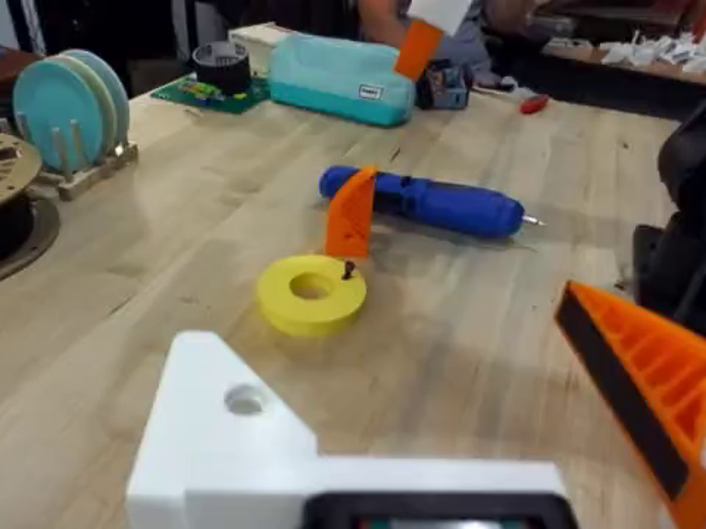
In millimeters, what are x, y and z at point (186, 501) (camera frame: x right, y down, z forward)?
(-32, 46, 101)

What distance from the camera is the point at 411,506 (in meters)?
0.097

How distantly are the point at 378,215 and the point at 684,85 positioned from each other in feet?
4.203

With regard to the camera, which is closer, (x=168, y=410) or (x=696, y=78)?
(x=168, y=410)

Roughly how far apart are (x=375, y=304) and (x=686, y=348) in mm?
284

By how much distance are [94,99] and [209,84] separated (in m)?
0.276

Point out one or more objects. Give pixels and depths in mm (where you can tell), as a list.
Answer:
- yellow ring (311, 291)
- small screw (347, 271): 444 mm
- blue screwdriver (427, 204): 530 mm

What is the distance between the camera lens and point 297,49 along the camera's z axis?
0.792m

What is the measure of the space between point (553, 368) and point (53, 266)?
0.419 meters

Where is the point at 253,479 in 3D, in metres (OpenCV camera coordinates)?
(-0.019, 0.041, 0.100)

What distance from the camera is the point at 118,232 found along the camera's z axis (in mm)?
502

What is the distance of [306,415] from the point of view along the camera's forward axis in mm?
347

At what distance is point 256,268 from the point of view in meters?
0.474

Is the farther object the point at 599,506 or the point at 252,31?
the point at 252,31

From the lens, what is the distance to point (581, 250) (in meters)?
0.537

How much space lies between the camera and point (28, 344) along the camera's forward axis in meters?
0.377

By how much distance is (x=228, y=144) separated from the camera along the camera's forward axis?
0.688 m

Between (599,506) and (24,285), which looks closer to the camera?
(599,506)
